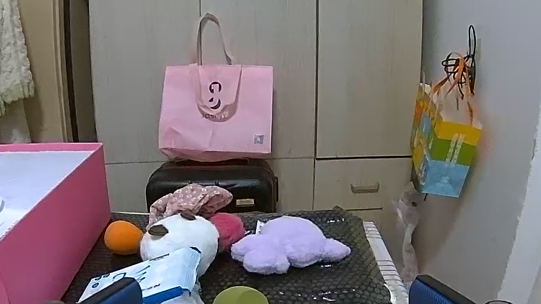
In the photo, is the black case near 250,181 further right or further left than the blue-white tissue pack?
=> Right
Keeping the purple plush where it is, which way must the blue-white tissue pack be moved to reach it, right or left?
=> Right
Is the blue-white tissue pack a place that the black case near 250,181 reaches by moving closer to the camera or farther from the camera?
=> Closer
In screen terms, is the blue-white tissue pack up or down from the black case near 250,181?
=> Down
